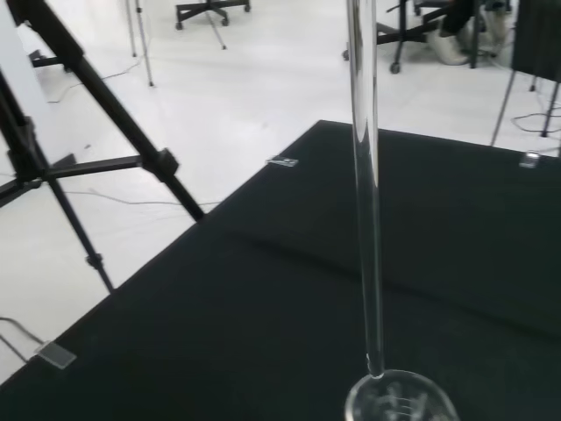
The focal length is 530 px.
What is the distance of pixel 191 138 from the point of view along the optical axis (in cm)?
257.1

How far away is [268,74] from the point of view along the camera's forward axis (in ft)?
10.32

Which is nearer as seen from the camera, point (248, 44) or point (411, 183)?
point (411, 183)

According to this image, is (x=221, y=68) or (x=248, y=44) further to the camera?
(x=248, y=44)

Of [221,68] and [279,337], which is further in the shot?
[221,68]

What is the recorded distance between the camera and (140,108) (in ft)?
9.57

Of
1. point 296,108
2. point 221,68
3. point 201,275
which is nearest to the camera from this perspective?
point 201,275

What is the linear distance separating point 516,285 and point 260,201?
0.34 meters

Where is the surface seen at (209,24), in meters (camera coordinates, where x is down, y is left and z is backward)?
(-1.424, 0.562, -4.091)

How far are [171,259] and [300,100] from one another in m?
2.25

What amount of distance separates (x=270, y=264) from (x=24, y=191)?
1.94 meters

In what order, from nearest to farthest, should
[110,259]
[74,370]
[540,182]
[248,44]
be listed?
[74,370]
[540,182]
[110,259]
[248,44]

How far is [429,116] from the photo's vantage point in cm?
249.5

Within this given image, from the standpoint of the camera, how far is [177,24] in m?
4.03

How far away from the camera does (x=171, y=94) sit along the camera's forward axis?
3.05 metres

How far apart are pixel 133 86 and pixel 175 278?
280.5cm

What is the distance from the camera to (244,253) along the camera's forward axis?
64.9cm

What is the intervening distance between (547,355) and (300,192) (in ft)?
1.22

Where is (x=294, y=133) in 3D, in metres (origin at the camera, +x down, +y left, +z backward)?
(-0.363, -0.056, -2.495)

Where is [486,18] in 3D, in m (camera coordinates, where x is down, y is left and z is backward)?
(-1.062, -1.117, -2.976)

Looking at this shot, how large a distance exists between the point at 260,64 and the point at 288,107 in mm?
670

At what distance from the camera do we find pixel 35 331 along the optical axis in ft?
5.26

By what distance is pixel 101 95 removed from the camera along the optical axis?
0.65 meters
